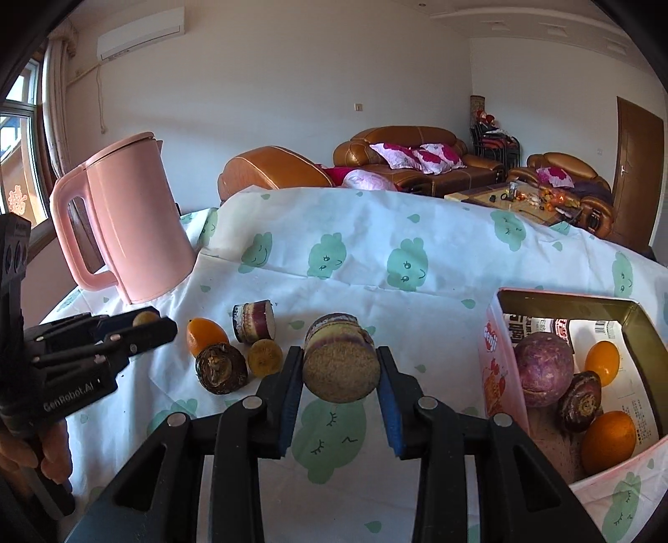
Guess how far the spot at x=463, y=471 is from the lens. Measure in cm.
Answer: 4.6cm, roughly.
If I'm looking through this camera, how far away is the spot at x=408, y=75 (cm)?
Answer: Estimated at 232.7cm.
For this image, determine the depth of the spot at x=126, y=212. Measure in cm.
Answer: 22.2cm, roughly.
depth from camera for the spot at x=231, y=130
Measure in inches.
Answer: The camera is 70.4in from the spot at x=231, y=130.
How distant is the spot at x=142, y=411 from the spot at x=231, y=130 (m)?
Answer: I get 2.333m.
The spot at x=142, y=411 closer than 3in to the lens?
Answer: no
